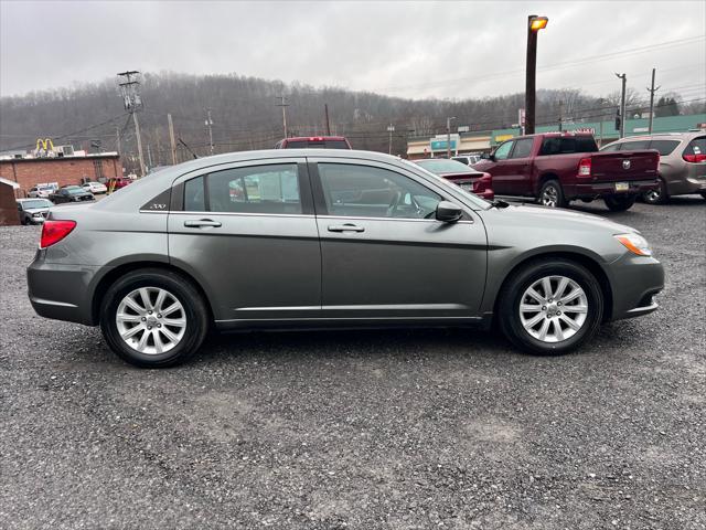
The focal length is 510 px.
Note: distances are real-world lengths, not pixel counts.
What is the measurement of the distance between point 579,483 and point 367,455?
106cm

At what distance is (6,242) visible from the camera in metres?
10.9

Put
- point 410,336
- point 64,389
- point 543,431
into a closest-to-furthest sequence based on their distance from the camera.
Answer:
point 543,431
point 64,389
point 410,336

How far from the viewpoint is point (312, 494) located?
2430 mm

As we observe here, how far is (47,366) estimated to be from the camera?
4016 mm

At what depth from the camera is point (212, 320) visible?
13.1 ft

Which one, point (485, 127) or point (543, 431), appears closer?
point (543, 431)

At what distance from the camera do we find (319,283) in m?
3.83

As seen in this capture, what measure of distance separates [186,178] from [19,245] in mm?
8634

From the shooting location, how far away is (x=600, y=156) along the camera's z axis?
9844 mm

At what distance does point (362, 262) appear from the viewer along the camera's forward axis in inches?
150

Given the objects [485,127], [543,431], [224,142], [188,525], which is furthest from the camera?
[485,127]

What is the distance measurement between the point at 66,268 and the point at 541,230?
360 centimetres

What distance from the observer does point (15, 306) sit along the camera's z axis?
5816 mm

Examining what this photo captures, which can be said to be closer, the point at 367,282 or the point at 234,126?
the point at 367,282

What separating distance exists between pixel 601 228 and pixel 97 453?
3.84 metres

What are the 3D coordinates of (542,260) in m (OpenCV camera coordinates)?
(1.47, -0.04, 3.95)

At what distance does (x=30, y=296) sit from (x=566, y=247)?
4180 mm

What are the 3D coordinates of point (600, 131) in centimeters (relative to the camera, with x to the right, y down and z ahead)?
(3328, -1786, 6819)

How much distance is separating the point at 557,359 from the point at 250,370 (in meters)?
2.36

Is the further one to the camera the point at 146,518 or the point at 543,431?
the point at 543,431

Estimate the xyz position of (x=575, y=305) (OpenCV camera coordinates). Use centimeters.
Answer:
(175, 32, 399)

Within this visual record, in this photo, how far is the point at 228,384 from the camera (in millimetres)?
3615
